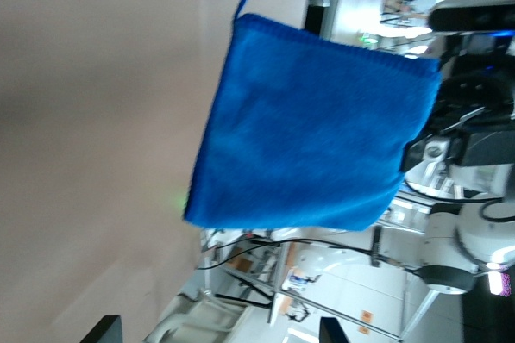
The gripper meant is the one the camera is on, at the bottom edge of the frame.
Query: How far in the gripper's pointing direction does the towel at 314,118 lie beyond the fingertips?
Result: 0.040 m ahead.
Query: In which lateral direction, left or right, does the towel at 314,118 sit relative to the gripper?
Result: Going by the photo, right.
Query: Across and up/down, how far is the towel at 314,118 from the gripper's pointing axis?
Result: Move the gripper 0.053 m to the right and 0.113 m up.
